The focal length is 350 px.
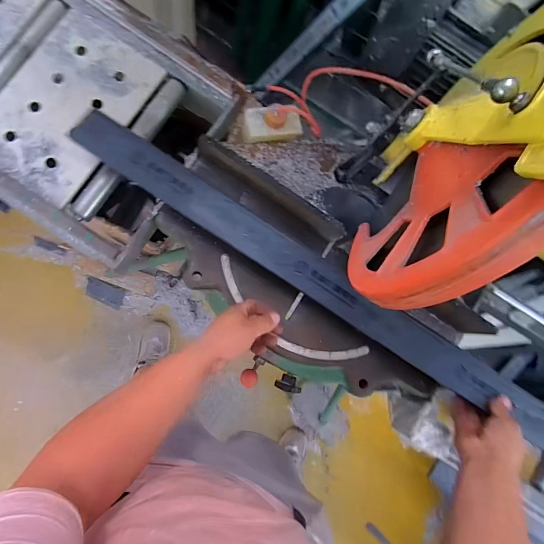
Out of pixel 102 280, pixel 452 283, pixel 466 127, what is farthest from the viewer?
pixel 102 280

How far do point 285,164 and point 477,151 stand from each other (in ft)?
1.216

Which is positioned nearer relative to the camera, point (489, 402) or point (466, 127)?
point (466, 127)

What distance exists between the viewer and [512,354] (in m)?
1.316

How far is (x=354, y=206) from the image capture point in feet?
2.030

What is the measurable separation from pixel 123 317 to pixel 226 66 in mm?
1017

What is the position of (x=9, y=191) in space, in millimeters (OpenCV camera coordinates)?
(-430, -132, 515)

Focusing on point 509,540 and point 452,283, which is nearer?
point 452,283

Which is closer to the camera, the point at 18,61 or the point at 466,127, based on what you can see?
the point at 466,127

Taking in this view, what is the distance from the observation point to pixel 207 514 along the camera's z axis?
378mm

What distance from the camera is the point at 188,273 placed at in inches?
22.53

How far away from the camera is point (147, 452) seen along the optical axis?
380 mm

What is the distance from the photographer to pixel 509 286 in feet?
4.132

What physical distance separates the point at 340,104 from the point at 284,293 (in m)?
1.068

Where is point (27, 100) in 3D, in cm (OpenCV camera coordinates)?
(-41.4, -29.0, 53.4)

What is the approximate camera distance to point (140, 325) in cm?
129.0

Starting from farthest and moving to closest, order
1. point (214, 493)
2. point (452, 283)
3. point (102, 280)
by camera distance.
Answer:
point (102, 280) → point (214, 493) → point (452, 283)

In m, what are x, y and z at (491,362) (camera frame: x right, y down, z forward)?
(0.747, 0.312, 1.320)

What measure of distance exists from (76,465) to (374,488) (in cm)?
119.8

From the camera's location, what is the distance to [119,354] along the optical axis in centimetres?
127.8

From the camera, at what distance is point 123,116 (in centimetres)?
57.2

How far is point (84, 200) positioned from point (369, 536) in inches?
52.81

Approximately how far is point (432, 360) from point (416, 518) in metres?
0.876
